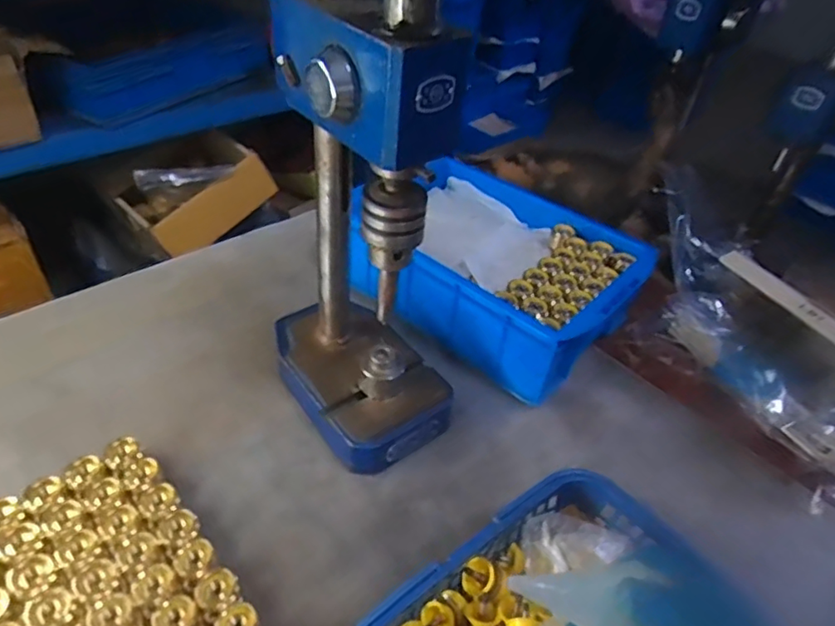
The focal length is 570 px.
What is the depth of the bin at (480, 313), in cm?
73.2
